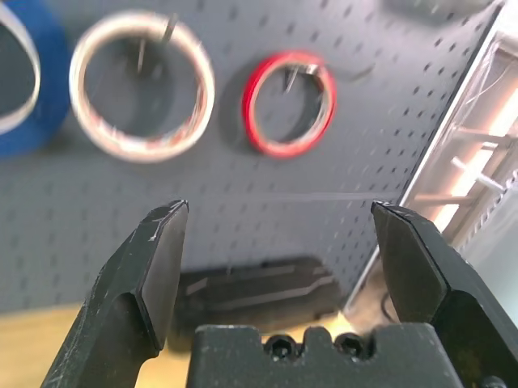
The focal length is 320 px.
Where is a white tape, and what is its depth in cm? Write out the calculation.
Pixel: (78, 84)
Opposite edges: (70, 86), (214, 86)
Span in pixels = 214 − 70 = 144 px
Physical span ≈ 8.9 cm
Distance from the camera = focal length × physical span ÷ span in pixels = 320 × 8.9 ÷ 144 = 19.8 cm
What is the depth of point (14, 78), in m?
0.20
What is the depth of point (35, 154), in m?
0.23
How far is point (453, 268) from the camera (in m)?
0.08
